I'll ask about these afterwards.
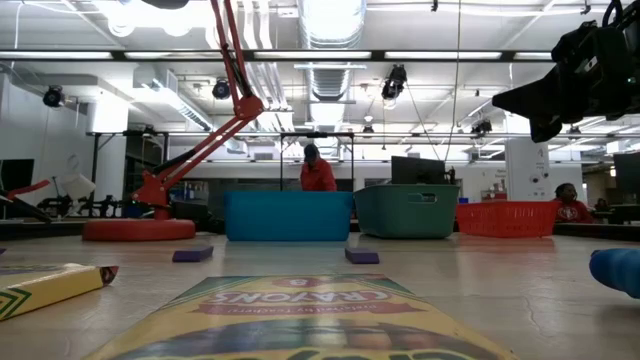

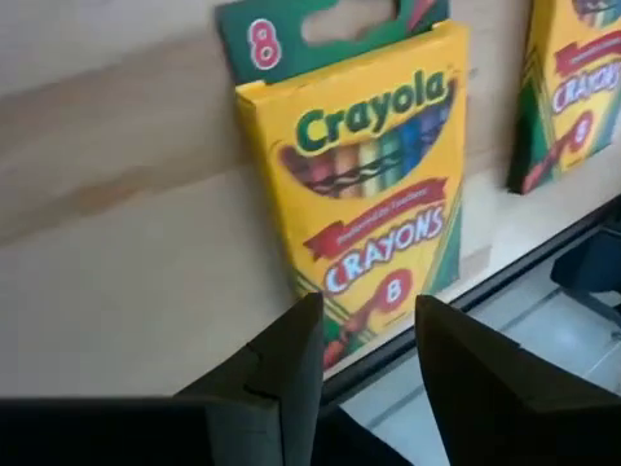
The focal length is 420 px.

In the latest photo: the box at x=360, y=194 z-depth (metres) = 0.12
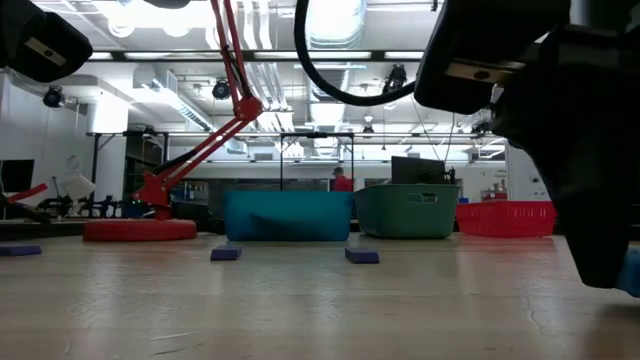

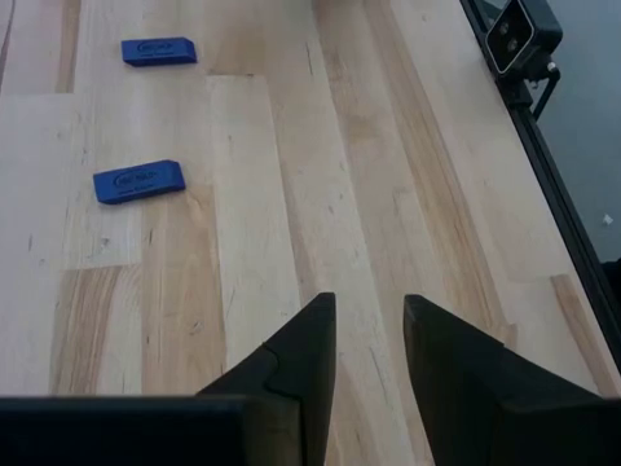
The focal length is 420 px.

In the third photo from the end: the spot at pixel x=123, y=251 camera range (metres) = 0.10
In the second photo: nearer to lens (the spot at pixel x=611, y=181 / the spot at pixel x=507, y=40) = spot at pixel x=507, y=40
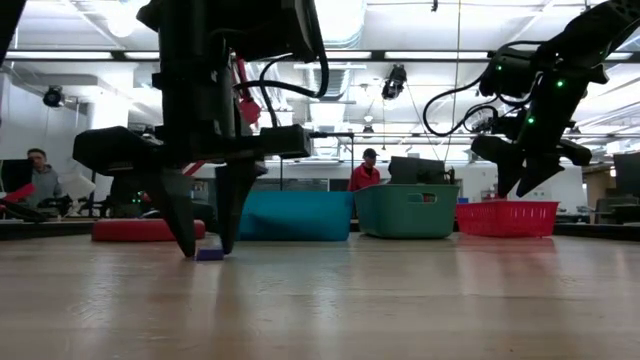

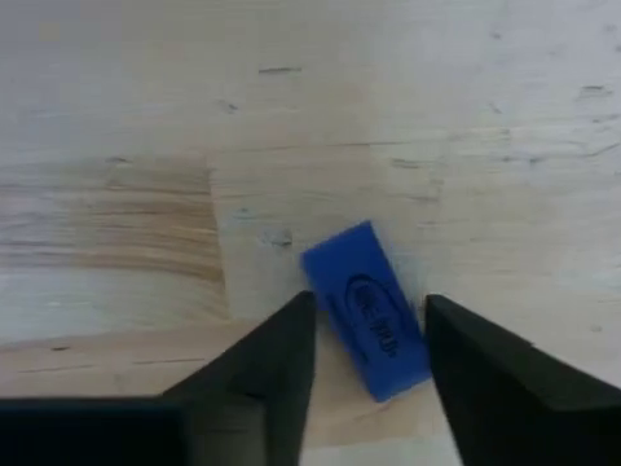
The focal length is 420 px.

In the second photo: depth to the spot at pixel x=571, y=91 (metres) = 0.16
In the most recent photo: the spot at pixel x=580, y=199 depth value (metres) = 0.10
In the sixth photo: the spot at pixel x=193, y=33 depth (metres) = 0.09
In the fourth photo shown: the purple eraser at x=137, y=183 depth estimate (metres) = 0.25
